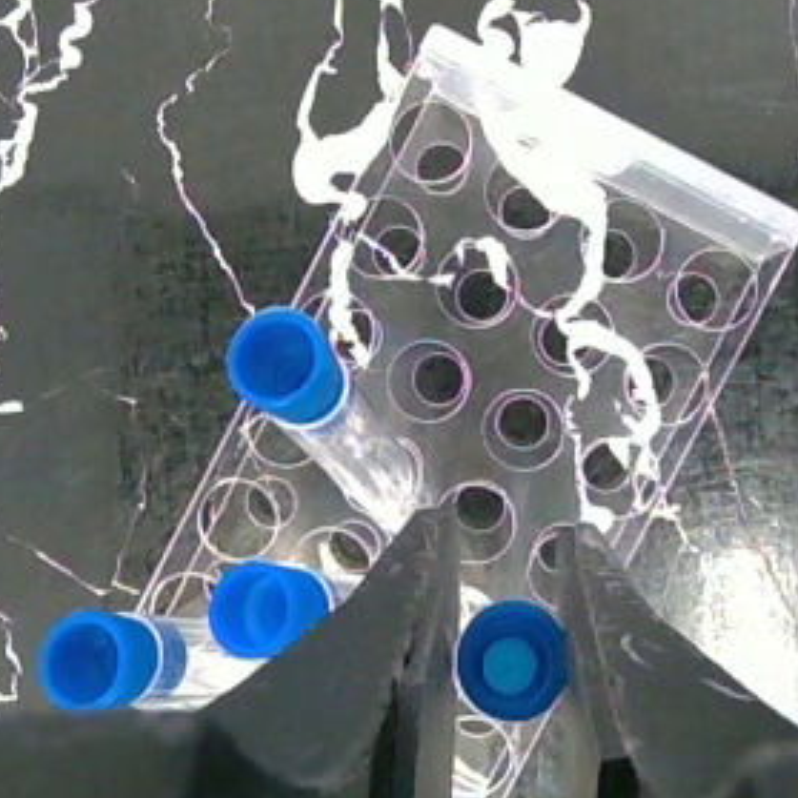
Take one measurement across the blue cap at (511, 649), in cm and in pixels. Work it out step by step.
Physical span ≈ 1.3 cm
Endpoints: (511, 602), (511, 719)
Span in the image = 719 − 602 = 117 px
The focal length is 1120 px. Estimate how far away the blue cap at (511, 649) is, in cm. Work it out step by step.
Distance from the camera = focal length × physical span / span in the image = 1120 × 1.3 / 117 = 12.4 cm
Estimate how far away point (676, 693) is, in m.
0.088
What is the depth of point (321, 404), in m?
0.154
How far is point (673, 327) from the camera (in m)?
0.231
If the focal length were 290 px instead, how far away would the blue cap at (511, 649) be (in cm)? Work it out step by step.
Distance from the camera = focal length × physical span / span in the image = 290 × 1.3 / 117 = 3.2 cm
